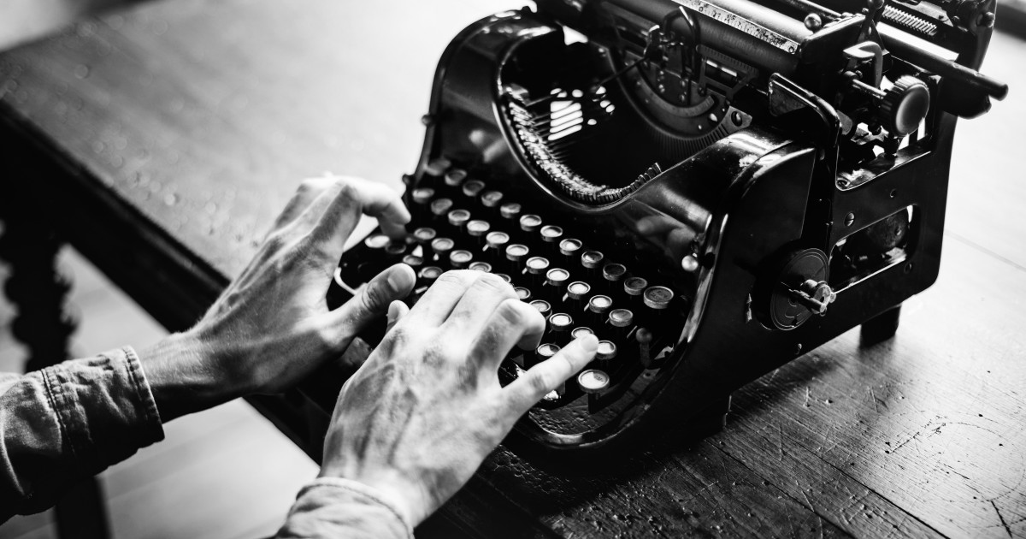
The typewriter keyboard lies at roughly 1007 millimetres from the camera.
